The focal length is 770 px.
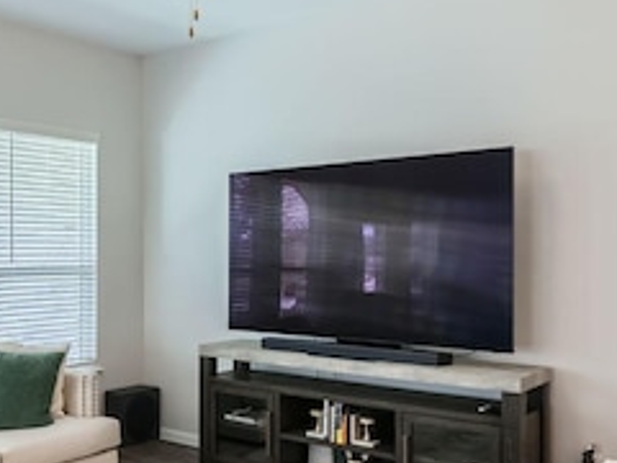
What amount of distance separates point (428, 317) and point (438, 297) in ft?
0.40

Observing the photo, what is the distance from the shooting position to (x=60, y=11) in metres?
4.63

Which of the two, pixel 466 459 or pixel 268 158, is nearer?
pixel 466 459

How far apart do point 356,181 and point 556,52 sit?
3.91 feet

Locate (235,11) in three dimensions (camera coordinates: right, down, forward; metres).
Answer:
(-0.48, -1.36, 4.78)

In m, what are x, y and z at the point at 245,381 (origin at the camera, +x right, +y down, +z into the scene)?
(-0.39, 0.89, 4.55)

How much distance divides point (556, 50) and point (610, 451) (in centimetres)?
200

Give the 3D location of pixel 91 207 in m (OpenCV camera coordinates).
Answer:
(-1.59, -0.18, 5.40)

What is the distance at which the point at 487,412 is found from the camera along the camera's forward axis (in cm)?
389

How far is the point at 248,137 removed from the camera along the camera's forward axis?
5.20m

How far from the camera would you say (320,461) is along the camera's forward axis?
14.7 feet

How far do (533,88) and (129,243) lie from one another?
2983 mm

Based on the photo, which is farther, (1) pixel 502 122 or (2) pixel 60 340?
(2) pixel 60 340

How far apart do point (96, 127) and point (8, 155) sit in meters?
0.77

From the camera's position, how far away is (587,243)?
13.4 feet

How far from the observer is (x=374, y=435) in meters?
4.22

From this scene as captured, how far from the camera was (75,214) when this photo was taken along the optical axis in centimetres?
530

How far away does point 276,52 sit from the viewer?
5084 millimetres

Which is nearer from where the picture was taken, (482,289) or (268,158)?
(482,289)

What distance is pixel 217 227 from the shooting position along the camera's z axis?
5.34 metres

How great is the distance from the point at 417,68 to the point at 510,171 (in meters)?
0.92
